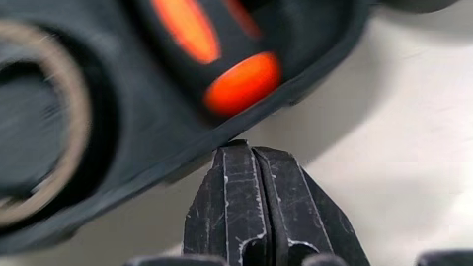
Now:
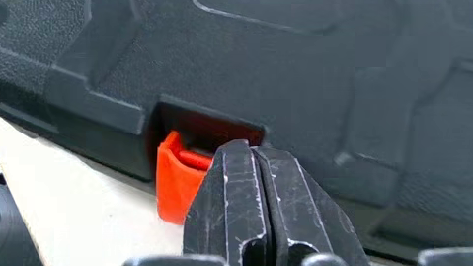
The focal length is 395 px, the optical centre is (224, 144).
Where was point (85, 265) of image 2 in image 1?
out of view
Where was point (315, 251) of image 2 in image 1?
on the gripper
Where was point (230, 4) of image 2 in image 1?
out of view
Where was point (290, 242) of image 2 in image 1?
on the gripper
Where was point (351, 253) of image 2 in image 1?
on the gripper
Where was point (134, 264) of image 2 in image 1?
on the gripper
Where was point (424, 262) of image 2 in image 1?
on the gripper
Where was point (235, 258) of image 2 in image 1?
on the gripper
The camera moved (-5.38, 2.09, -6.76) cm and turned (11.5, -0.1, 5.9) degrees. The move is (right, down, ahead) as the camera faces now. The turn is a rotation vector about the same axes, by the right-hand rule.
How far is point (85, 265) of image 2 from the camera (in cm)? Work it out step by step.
Match in image 1: out of view, so can't triangulate
Depth ≈ 16.5 cm
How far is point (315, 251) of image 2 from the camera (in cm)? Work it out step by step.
Match in image 1: it moves with the camera, so can't triangulate
Depth ≈ 6.0 cm
